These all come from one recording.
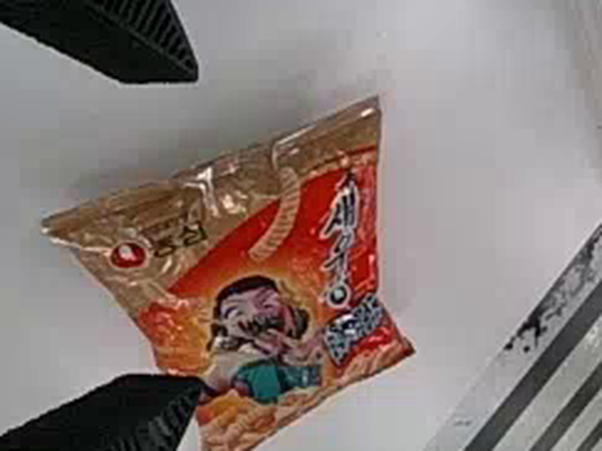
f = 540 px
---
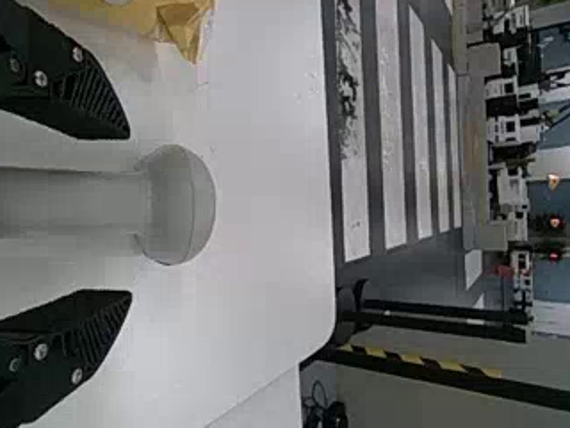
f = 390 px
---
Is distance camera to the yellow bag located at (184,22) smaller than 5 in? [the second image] No
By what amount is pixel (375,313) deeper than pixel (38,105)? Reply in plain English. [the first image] My estimate is 4.5 in.
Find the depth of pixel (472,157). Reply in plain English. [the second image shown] It's roughly 249.8 in from the lens.
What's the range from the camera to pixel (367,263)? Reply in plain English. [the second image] I'd estimate 104.5 in.
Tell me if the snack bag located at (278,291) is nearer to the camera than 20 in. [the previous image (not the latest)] Yes
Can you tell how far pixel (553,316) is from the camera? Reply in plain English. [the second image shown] Looks like 510.6 in.
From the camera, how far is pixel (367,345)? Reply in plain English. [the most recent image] Pixel (367,345) sits about 89.0 in away.
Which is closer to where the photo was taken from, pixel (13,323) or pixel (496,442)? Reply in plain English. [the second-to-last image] The nearer one is pixel (13,323).
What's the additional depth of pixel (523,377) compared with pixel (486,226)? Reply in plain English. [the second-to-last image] Just about 83.3 in.
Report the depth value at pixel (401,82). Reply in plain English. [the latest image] 135.3 in from the camera.
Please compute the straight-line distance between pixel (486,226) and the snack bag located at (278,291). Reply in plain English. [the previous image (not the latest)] About 9.8 in, straight-line.
